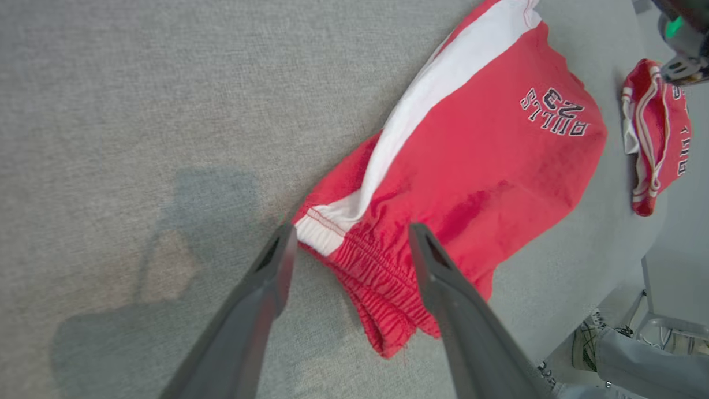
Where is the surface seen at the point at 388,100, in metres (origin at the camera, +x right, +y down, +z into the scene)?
(0.024, -0.069, 0.196)

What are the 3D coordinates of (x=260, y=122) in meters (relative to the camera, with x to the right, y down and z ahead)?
(-0.053, -0.043, 0.161)

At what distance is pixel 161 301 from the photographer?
136 mm

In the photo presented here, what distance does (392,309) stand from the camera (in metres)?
0.158

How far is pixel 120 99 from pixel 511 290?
1.022ft

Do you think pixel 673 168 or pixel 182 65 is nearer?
pixel 182 65

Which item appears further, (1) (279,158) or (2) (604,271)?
(2) (604,271)

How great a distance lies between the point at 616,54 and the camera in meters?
0.367

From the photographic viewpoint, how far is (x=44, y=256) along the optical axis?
4.68 inches

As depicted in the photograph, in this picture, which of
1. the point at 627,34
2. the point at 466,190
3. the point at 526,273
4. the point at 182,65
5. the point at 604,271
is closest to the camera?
the point at 182,65

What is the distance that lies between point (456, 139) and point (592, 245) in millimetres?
268

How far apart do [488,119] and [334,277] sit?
0.167 meters

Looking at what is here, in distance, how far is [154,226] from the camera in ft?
0.448

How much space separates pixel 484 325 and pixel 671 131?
0.505 metres

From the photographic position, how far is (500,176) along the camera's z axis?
21.7 cm

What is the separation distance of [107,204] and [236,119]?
0.240 ft

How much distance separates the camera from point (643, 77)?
13.05 inches

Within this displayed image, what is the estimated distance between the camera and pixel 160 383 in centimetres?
13.4

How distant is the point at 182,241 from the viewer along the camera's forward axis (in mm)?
141

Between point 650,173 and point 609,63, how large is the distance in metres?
0.154

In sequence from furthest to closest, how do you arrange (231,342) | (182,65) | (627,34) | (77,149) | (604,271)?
(627,34) → (604,271) → (182,65) → (77,149) → (231,342)

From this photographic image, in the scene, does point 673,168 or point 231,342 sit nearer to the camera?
point 231,342

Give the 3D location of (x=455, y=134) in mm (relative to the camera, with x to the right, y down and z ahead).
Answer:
(73, -47, 203)
